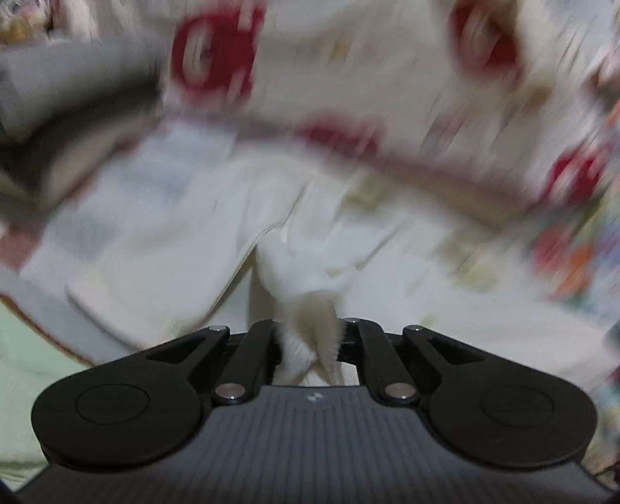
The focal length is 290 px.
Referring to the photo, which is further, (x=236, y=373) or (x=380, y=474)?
(x=236, y=373)

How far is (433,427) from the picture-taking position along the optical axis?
0.164 feet

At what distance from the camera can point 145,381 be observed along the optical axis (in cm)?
6.0

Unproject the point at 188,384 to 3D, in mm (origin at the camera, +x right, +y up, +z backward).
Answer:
(-32, -32, -62)

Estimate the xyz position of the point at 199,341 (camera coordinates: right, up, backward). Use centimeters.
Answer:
(-3.9, -2.9, -8.9)

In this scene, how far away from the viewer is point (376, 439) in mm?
49

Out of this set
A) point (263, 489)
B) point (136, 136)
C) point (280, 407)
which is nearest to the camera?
point (263, 489)

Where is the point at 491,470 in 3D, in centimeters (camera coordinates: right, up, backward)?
(3.3, -4.0, -3.5)

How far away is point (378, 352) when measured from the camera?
8.4 cm

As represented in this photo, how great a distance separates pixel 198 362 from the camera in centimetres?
7.3

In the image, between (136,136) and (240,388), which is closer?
(240,388)

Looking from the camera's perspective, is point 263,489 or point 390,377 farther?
point 390,377

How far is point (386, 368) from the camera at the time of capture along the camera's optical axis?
7.4 centimetres

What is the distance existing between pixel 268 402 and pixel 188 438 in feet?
0.069

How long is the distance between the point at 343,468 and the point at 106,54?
0.361m

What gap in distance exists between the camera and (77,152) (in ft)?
0.515

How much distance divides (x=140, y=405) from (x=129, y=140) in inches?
8.71

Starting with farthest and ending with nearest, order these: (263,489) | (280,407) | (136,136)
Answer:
1. (136,136)
2. (280,407)
3. (263,489)

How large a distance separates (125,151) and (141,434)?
0.217 meters

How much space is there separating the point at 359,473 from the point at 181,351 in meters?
0.067

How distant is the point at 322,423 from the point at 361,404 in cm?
1.1

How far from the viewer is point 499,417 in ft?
0.156

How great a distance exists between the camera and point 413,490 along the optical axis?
3.5cm
